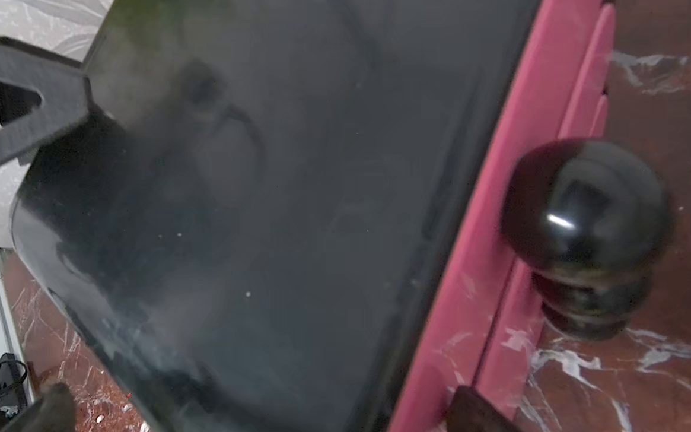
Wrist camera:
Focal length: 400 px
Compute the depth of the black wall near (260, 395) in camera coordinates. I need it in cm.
9 cm.
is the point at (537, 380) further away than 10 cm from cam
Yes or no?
Yes.
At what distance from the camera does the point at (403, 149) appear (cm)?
9 cm.
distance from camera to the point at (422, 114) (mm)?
92 mm.
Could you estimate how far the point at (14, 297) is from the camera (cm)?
47 cm.
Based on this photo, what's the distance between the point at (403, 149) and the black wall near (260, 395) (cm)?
6 cm.
